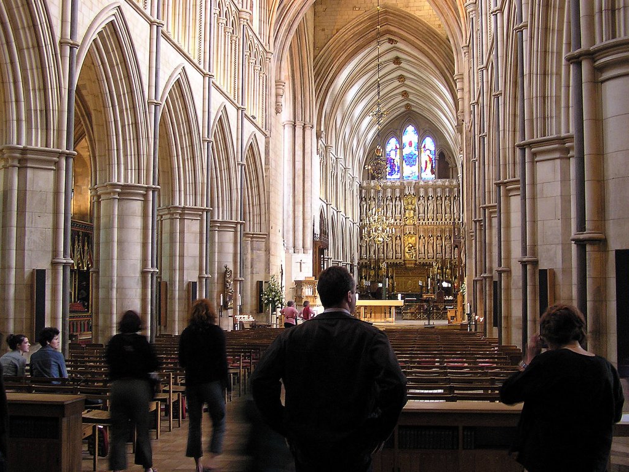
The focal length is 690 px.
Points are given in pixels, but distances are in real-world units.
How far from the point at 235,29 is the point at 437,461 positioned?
2038 cm

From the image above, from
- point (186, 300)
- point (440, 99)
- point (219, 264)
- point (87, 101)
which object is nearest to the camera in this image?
point (87, 101)

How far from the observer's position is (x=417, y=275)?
49.8m

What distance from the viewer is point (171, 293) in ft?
63.3

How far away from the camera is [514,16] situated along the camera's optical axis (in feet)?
46.0

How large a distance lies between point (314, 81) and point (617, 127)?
30142mm

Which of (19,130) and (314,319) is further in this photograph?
(19,130)

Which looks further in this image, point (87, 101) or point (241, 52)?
point (241, 52)

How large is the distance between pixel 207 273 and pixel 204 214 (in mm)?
1741

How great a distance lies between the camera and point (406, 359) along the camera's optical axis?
33.1 ft

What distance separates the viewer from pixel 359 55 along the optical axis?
38.6 m

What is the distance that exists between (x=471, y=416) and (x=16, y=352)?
474 centimetres

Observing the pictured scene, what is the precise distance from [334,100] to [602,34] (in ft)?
114

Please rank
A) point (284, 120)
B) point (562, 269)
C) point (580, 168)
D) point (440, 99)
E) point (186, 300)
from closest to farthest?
1. point (580, 168)
2. point (562, 269)
3. point (186, 300)
4. point (284, 120)
5. point (440, 99)

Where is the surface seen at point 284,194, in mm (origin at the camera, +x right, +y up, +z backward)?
(-1440, 2014, -33815)

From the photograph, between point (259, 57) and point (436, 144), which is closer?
point (259, 57)

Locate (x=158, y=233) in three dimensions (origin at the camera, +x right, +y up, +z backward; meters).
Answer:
(-4.51, 0.07, -20.06)

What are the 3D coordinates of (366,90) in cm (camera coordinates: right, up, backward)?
(348, 970, -4597)

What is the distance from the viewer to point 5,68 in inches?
460

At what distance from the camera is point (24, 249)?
11.6 meters

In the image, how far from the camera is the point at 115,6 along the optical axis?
1454 cm

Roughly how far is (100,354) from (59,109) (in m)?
4.34

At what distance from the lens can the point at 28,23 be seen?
11.7 metres
